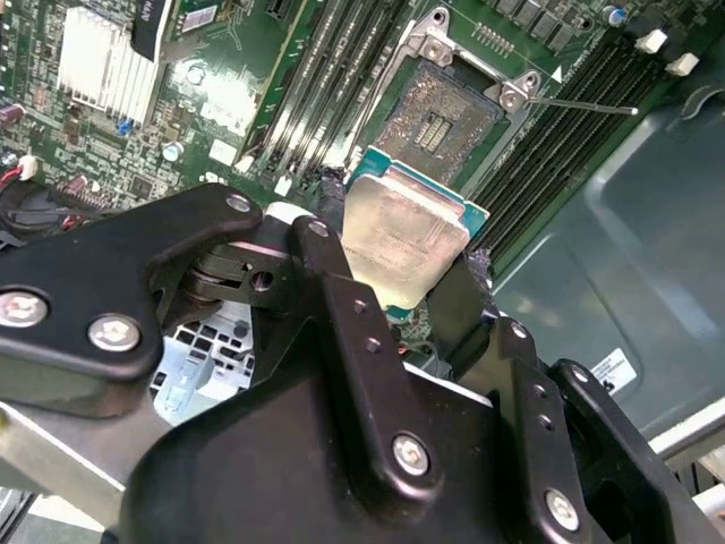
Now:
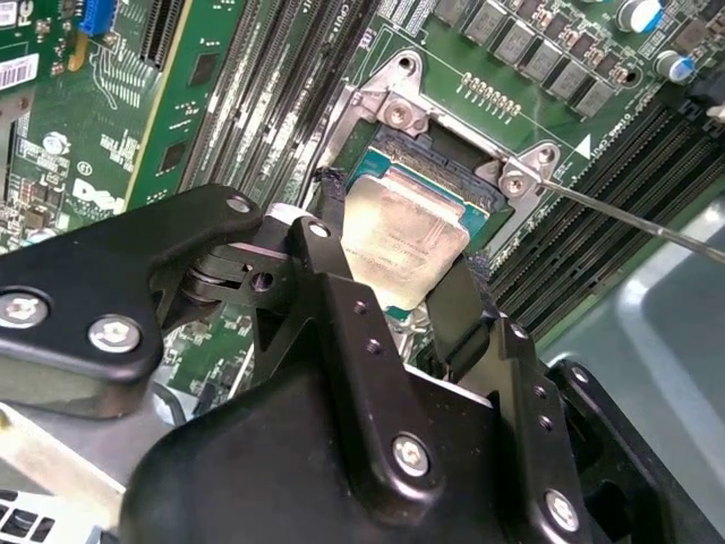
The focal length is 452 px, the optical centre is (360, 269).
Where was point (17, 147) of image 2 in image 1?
[167, 79]
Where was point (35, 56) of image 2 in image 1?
[215, 6]
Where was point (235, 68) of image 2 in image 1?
[326, 20]
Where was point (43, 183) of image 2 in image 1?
[181, 105]
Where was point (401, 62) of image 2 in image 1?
[435, 16]
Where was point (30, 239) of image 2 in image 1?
[163, 151]
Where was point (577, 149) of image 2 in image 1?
[552, 76]
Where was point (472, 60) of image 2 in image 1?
[482, 13]
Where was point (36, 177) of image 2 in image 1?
[177, 101]
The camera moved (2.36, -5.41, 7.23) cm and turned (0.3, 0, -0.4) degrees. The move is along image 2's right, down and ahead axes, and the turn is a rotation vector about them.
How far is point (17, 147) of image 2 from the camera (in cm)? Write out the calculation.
In image 1: (167, 79)
Lens distortion: small
With the camera's turn undone = (167, 79) rotated by (-0.3, 0, 0.4) degrees = (169, 80)
Shift in x = 169 - 17 = 152 px
Pixels from centre = 169 - 360 = -191 px
Depth = (focal length * move right - pixels from centre * move ahead) / shift = (452 * 2.36 - (-191) * 7.23) / 152 = (1066.72 - (-1380.93)) / 152 = 2447.65 / 152 = 16.1 cm
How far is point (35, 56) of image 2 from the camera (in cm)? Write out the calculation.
In image 1: (215, 6)
Lens distortion: small
With the camera's turn undone = (215, 6) rotated by (-0.3, 0, 0.4) degrees = (217, 8)
Shift in x = 217 - 35 = 182 px
Pixels from centre = 217 - 360 = -143 px
Depth = (focal length * move right - pixels from centre * move ahead) / shift = (452 * 2.36 - (-143) * 7.23) / 182 = (1066.72 - (-1033.89)) / 182 = 2100.61 / 182 = 11.5 cm
